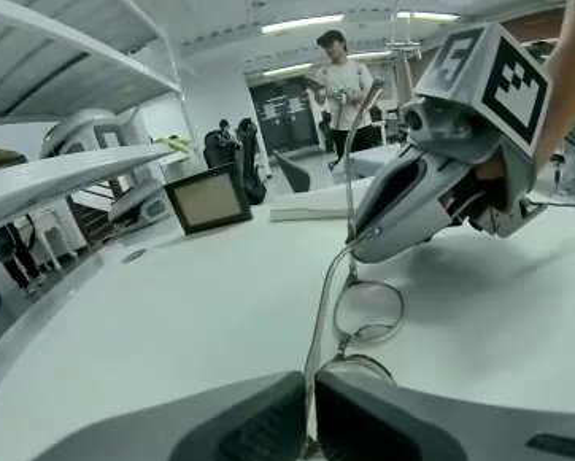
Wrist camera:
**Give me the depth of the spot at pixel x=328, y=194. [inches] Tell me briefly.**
Estimated at 16.2in.

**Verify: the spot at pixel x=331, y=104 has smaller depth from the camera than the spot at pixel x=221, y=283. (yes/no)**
no

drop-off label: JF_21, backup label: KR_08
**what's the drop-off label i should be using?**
JF_21

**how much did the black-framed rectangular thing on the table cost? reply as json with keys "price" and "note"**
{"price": null, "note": "can't tell the price from the photo"}

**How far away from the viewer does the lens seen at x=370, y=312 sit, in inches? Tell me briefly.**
About 6.8in from the camera.

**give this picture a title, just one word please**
teamwork

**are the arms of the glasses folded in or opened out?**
opened out

